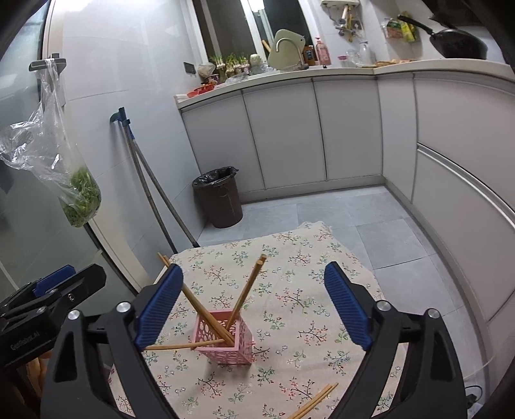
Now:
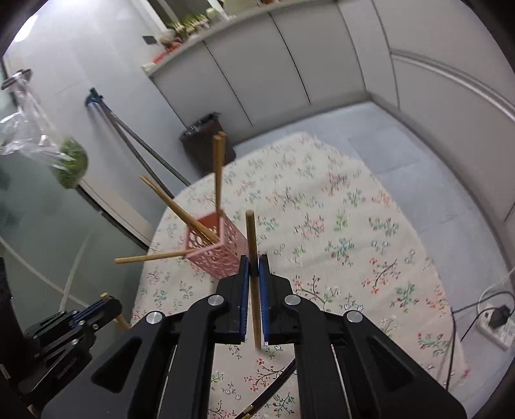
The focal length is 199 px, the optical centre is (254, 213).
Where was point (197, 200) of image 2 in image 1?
[203, 270]
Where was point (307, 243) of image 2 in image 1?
[308, 349]
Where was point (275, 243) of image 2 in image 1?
[278, 343]
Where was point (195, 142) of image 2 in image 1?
[206, 192]
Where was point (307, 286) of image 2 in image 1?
[302, 387]
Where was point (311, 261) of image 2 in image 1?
[309, 367]
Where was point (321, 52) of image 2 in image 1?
[350, 130]
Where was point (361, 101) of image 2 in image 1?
[376, 185]
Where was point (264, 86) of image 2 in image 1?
[287, 154]
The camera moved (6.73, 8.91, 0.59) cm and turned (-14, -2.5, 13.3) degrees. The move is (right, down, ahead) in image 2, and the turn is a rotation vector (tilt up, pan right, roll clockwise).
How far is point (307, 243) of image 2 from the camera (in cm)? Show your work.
Same point in image 1: (308, 349)
Lens distortion: too large to triangulate
Depth ≈ 31.8 cm
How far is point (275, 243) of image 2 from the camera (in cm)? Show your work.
Same point in image 1: (278, 343)
Lens distortion: too large to triangulate
Depth ≈ 35.0 cm
